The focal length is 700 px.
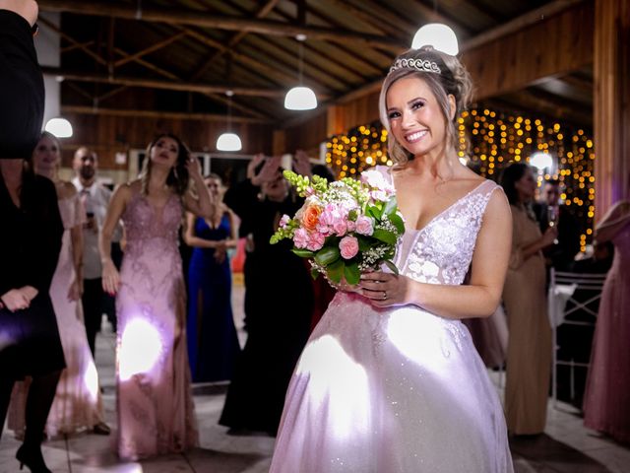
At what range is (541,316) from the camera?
15.1 ft

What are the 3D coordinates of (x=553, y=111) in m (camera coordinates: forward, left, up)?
(11.52, -3.94, 2.05)

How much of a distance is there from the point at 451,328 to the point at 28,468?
2.82 metres

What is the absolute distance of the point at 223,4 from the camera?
1312 cm

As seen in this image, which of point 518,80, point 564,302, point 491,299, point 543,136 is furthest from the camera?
point 543,136

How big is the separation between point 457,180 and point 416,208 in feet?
0.46

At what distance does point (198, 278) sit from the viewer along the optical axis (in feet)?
19.4

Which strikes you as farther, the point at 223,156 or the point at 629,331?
the point at 223,156

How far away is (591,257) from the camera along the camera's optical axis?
6.07 metres

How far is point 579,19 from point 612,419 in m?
5.10

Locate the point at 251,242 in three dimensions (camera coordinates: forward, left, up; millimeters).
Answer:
(5059, 460, -46)

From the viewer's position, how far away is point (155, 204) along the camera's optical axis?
4.09m

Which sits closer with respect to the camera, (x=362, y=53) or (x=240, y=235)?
(x=240, y=235)

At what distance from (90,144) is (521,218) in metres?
15.7

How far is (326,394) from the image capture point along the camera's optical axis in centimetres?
166

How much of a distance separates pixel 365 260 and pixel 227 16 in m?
9.18

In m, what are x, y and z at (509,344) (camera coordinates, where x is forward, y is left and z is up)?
(4.55, -1.27, -0.70)

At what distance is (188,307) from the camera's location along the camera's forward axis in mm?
5785

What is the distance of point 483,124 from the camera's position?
429 inches

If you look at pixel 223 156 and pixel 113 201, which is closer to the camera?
pixel 113 201

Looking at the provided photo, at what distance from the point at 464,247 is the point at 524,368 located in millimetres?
2955

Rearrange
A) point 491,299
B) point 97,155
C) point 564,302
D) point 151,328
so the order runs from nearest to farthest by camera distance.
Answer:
point 491,299, point 151,328, point 564,302, point 97,155

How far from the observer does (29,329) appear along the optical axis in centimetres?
313
